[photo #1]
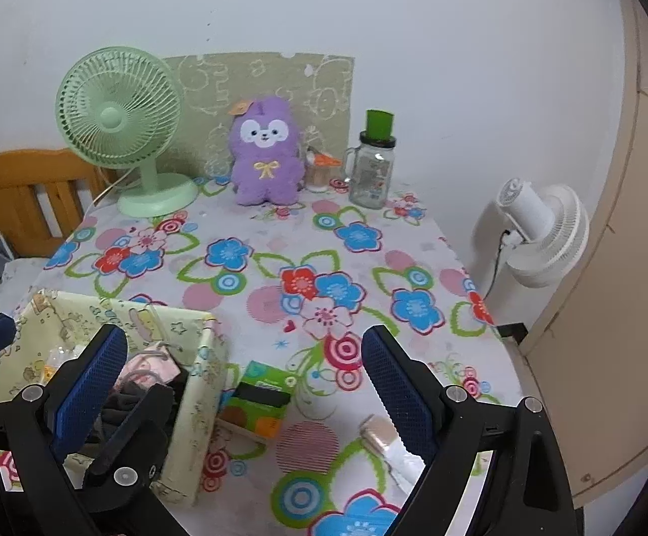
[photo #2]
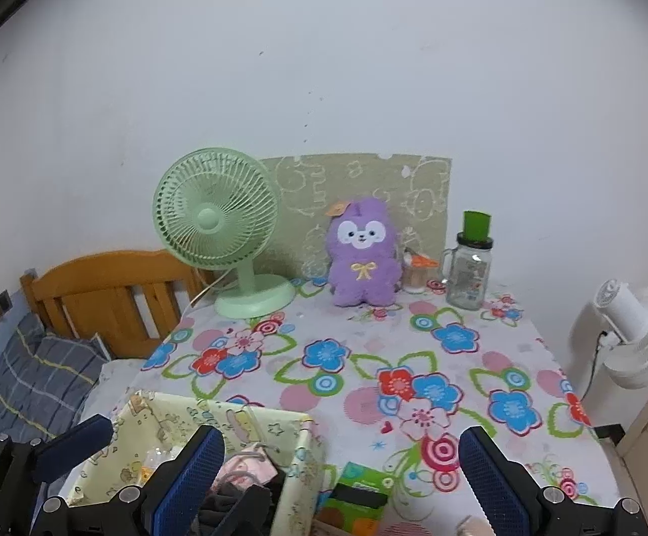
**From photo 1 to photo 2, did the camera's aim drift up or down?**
Up

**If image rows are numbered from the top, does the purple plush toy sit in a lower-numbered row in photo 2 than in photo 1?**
No

